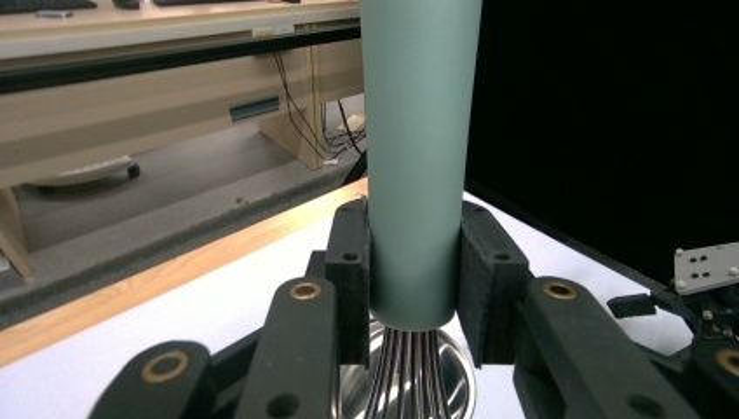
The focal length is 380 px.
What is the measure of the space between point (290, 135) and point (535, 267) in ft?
5.136

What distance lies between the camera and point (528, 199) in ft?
3.387

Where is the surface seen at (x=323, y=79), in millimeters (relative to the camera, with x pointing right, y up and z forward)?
(-201, 563, 1632)

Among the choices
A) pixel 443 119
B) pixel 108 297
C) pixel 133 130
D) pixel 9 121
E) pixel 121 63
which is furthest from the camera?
pixel 133 130

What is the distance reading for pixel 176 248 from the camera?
4.535 ft

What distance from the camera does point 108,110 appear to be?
119.9 centimetres

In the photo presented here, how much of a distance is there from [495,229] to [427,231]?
17 mm

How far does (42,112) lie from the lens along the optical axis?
1.101 metres

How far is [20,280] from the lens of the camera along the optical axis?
123.5 centimetres

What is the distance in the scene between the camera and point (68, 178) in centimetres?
154.1

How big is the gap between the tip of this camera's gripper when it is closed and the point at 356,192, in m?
0.531

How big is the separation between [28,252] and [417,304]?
1.754 metres

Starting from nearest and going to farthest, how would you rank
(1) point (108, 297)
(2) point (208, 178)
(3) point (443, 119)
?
(3) point (443, 119)
(1) point (108, 297)
(2) point (208, 178)

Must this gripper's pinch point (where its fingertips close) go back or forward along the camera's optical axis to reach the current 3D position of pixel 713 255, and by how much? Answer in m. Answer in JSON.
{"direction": "forward", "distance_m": 0.187}

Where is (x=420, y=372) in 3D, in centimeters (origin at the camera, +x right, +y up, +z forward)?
(1.3, -4.1, 9.4)

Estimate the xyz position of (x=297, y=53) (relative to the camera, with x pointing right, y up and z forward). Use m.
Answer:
(-0.289, 0.623, 1.503)

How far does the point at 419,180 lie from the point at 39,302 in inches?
60.61

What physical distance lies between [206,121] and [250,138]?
26.68 inches

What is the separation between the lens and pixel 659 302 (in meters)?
0.365

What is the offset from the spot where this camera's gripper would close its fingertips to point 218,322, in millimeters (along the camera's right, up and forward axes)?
(-176, -116, 301)

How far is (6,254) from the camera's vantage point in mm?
1178

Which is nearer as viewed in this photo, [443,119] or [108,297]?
[443,119]

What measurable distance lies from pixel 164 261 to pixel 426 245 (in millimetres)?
1458

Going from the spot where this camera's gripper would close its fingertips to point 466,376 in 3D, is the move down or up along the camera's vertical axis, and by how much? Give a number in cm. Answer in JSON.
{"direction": "down", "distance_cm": 15.5}

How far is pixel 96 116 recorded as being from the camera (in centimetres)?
118.6

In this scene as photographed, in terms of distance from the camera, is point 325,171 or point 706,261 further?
point 325,171

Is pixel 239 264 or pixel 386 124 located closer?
pixel 386 124
